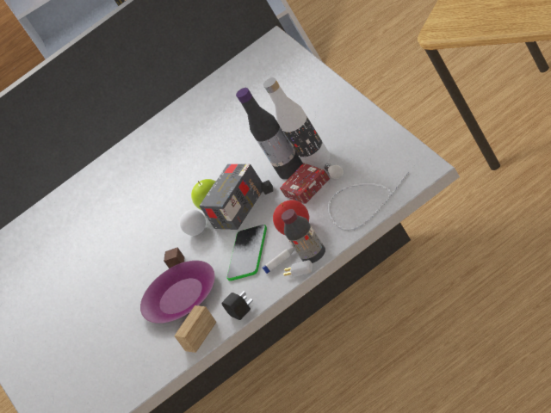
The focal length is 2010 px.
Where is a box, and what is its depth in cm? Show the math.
Location: (305, 183)
Edge pixels: (289, 198), (319, 168)
Span in the image = sqrt((319 - 289)^2 + (198 - 168)^2) = 42 px
Real span ≈ 9.0 cm
Depth = focal length * real span / span in the image = 2010 * 9.0 / 42 = 430.7 cm
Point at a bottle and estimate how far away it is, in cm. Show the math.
Location: (297, 126)
Edge pixels: (282, 130), (306, 115)
Span in the image = sqrt((306 - 282)^2 + (130 - 115)^2) = 28 px
Real span ≈ 5.8 cm
Depth = focal length * real span / span in the image = 2010 * 5.8 / 28 = 416.4 cm
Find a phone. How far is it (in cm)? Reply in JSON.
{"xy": [246, 252], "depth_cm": 420.2}
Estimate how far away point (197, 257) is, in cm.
428.7
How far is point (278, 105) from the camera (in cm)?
422.8
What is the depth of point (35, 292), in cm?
448.0
